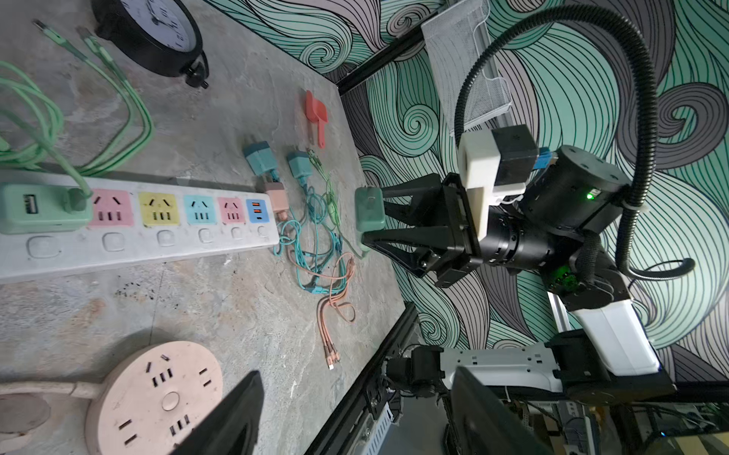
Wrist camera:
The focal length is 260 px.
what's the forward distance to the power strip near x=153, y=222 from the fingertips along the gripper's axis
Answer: The power strip near x=153, y=222 is 18.3cm ahead.
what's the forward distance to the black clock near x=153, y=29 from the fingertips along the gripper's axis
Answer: The black clock near x=153, y=29 is 33.5cm ahead.
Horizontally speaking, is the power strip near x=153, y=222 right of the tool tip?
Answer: no
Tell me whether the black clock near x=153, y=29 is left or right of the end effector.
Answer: My answer: left.
